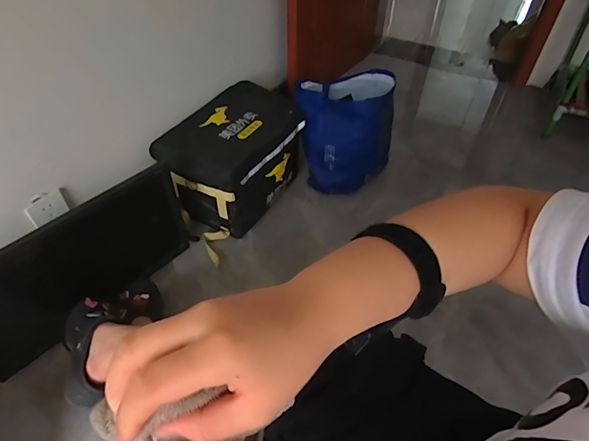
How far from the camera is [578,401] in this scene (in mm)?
226

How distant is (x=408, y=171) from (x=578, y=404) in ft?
4.142

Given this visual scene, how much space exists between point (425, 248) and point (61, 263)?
2.860 ft

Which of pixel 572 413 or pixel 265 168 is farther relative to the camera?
pixel 265 168

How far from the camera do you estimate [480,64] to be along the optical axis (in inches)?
76.41

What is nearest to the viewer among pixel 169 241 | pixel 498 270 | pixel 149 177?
pixel 498 270

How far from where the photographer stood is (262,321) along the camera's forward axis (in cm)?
20.6

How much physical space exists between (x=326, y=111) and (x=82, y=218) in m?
0.719

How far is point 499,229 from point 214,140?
90.1cm

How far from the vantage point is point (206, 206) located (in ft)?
3.805

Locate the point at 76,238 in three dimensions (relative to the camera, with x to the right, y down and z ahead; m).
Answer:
(-0.499, 0.041, 0.878)

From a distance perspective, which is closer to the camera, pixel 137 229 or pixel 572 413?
pixel 572 413

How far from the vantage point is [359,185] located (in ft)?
4.498

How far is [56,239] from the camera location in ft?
2.810

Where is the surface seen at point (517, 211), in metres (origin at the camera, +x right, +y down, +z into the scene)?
(0.182, -0.007, 0.314)

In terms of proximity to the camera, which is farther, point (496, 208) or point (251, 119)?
point (251, 119)

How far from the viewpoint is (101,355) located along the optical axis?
0.726m

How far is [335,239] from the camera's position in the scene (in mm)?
1312

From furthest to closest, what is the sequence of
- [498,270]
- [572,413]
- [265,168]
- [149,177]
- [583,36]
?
[583,36], [265,168], [149,177], [498,270], [572,413]

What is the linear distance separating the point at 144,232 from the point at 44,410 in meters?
0.438

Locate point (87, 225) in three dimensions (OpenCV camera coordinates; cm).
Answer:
(-47.3, 1.1, 87.9)

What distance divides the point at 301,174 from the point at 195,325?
1178 mm

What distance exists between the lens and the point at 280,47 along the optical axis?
1.538 metres
